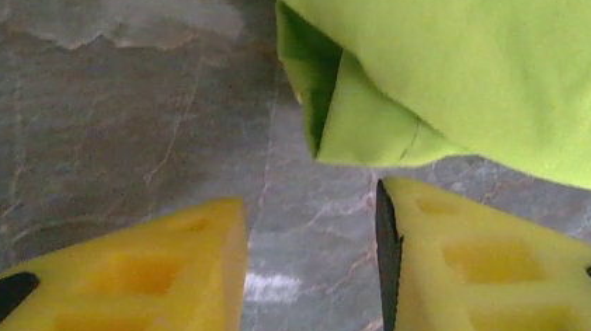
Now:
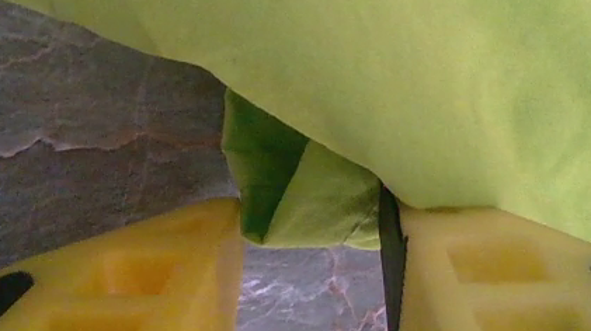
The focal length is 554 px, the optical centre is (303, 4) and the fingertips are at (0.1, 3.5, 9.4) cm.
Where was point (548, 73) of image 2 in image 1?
out of view
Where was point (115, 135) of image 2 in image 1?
[171, 35]
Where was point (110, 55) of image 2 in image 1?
out of view
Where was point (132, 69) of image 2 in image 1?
out of view
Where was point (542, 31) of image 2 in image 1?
out of view
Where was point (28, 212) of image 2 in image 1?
[90, 105]
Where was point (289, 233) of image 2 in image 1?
[336, 149]
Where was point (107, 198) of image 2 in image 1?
[163, 97]
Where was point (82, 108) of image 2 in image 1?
[140, 7]
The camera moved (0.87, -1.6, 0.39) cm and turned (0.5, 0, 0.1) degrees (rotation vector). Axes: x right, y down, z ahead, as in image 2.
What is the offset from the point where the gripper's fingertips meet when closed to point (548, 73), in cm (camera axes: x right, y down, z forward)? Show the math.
Same point in image 1: out of view, so can't triangulate
Depth by eye ≈ 12.1 cm
Right of the camera = (x − centre x) × depth ÷ focal length = (548 − 303) × 12.1 ÷ 554 = 5.4 cm
Down from the camera = (y − centre y) × depth ÷ focal length = (73 − 4) × 12.1 ÷ 554 = 1.5 cm
From the fingertips = (right, down, depth) − fingertips = (5.4, 1.5, 12.1) − (0.1, 3.5, 9.4) = (5.3, -2.0, 2.7) cm
Between the fingers? no
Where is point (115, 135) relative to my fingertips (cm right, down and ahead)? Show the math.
Same point in image 1: (171, 35)
Lens distortion: small
With the camera's turn undone = (171, 35) rotated by (-0.5, 0, -0.1) degrees = (171, 40)
Disparity in y = 40 − 135 = -95 px
Pixels from centre = 40 − 4 = 36 px
Depth = (focal length × move down − pixels from centre × move ahead) ÷ disparity = (554 × (-1.6) − 36 × 0.39) ÷ (-95) = (-886.4 − 14.04) ÷ (-95) = -900.44 ÷ (-95) = 9.5 cm
Right of the camera = (x − centre x) × depth ÷ focal length = (115 − 303) × 9.5 ÷ 554 = -3.2 cm
Down from the camera = (y − centre y) × depth ÷ focal length = (135 − 4) × 9.5 ÷ 554 = 2.2 cm
From the fingertips = (right, down, depth) − fingertips = (-3.2, 2.2, 9.5) − (0.1, 3.5, 9.4) = (-3.3, -1.3, 0.1) cm
Between the fingers? maybe
